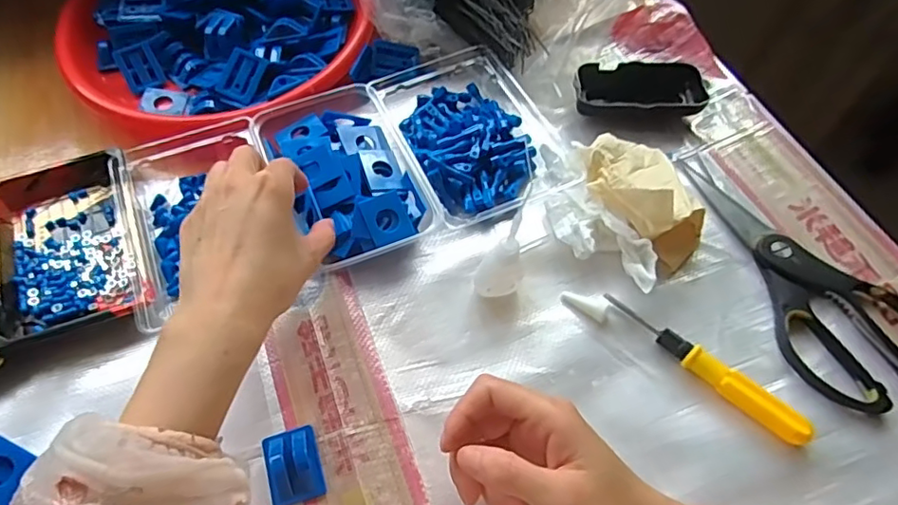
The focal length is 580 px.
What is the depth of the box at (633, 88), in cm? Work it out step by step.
Edges: (575, 89), (706, 88)
Actual size parallel to the image plane ≈ 11.5 cm
Size in the image = √((706 − 575)² + (89 − 88)²) = 131 px
Depth = focal length × actual size / size in the image = 580 × 11.5 / 131 = 50.9 cm
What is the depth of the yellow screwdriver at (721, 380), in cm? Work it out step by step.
Edges: (605, 294), (810, 442)
Actual size parallel to the image plane ≈ 16.8 cm
Size in the image = √((810 − 605)² + (442 − 294)²) = 253 px
Depth = focal length × actual size / size in the image = 580 × 16.8 / 253 = 38.5 cm
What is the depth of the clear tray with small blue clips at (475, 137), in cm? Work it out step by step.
Edges: (435, 60), (515, 210)
Actual size parallel to the image plane ≈ 14.7 cm
Size in the image = √((515 − 435)² + (210 − 60)²) = 170 px
Depth = focal length × actual size / size in the image = 580 × 14.7 / 170 = 50.2 cm
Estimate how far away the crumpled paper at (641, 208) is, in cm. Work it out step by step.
Edges: (596, 138), (683, 265)
Actual size parallel to the image plane ≈ 11.6 cm
Size in the image = √((683 − 596)² + (265 − 138)²) = 154 px
Depth = focal length × actual size / size in the image = 580 × 11.6 / 154 = 43.7 cm
